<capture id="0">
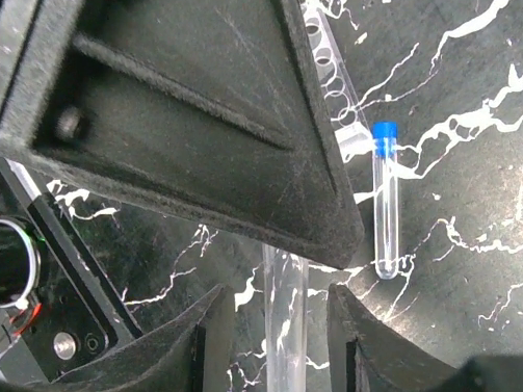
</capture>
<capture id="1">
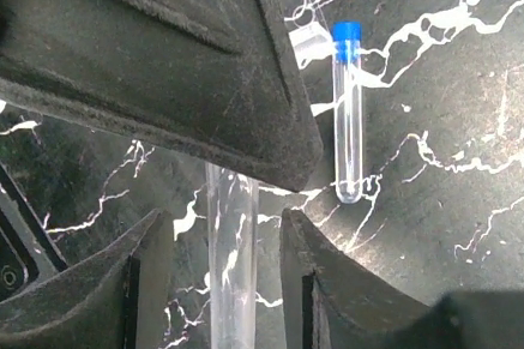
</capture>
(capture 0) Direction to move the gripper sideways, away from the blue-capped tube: left.
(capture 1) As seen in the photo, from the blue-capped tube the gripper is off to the left.
